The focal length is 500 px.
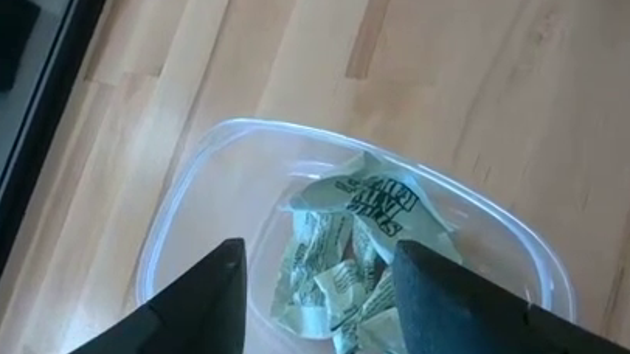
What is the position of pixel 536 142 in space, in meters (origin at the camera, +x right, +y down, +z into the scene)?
(0.075, -0.012, 0.178)

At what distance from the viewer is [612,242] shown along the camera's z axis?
15.9 cm

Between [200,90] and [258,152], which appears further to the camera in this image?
[200,90]

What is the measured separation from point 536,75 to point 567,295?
77mm

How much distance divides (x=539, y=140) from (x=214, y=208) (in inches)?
5.74

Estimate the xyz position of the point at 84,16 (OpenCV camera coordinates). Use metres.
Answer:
(-0.171, -0.119, 0.357)

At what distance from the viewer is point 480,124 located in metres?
0.190

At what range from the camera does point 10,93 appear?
2083 millimetres

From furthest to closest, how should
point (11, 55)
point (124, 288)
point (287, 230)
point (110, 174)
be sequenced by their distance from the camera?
point (11, 55) > point (110, 174) > point (124, 288) > point (287, 230)

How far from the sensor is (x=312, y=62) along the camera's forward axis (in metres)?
0.239

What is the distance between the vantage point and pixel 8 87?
2.123m

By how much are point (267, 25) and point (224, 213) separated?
0.332 ft

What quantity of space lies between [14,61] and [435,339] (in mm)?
2530

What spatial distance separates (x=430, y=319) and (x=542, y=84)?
0.126 meters

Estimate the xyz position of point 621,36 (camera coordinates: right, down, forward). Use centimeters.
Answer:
(10.1, -4.7, 17.4)

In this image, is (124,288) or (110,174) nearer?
(124,288)

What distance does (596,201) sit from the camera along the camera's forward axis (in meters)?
0.164

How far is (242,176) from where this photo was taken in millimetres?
242

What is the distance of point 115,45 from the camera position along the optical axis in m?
0.336

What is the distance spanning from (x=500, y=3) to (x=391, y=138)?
6.6 cm

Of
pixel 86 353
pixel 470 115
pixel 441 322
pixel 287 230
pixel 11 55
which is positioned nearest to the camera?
pixel 86 353

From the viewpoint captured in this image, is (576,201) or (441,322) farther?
(576,201)

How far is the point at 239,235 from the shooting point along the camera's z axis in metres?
0.233
